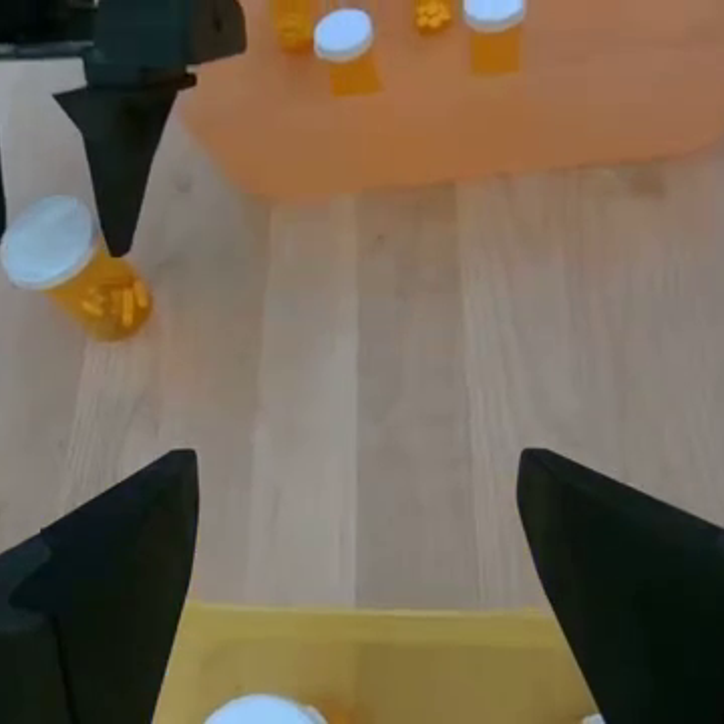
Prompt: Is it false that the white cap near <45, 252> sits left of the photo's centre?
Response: no

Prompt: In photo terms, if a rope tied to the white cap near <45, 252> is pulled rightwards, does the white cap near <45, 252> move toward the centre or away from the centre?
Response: toward the centre

